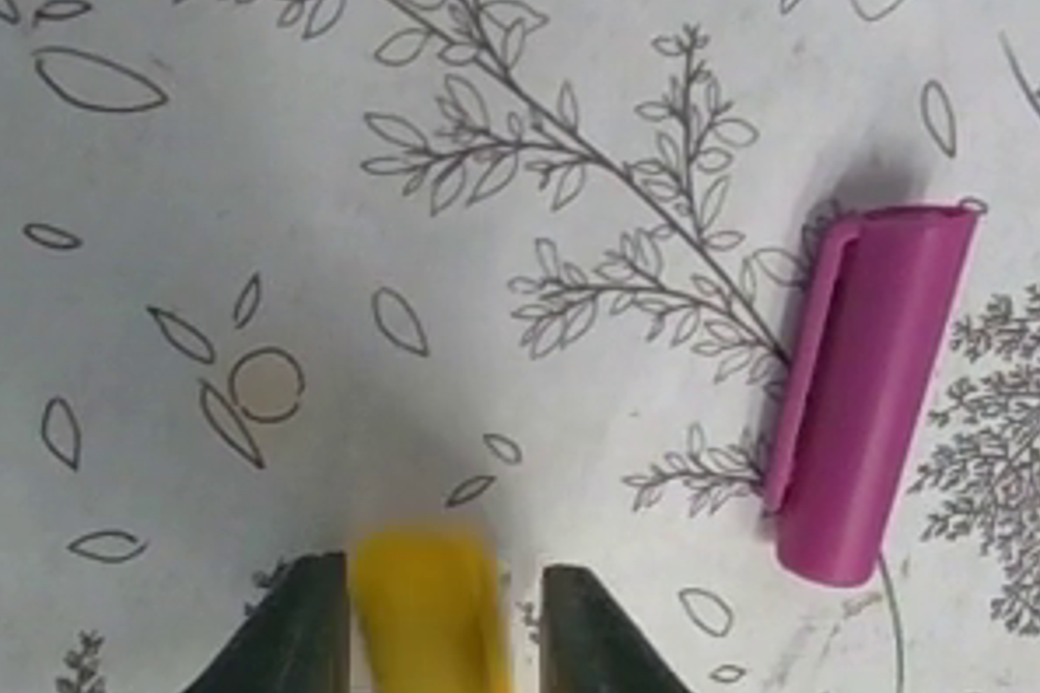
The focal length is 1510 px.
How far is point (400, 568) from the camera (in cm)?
15.2
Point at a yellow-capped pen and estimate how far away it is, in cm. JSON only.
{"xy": [421, 575], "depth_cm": 15.2}
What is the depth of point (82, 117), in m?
0.129
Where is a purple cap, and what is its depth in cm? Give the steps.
Pixel: (887, 271)
Endpoints: (801, 577), (906, 206)
Apparent size = √((906 - 801)² + (577 - 206)²) = 386 px
Actual size ≈ 4.1 cm
Depth = focal length · actual size / apparent size = 1510 · 4.1 / 386 = 16.0 cm
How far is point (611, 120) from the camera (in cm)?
14.6
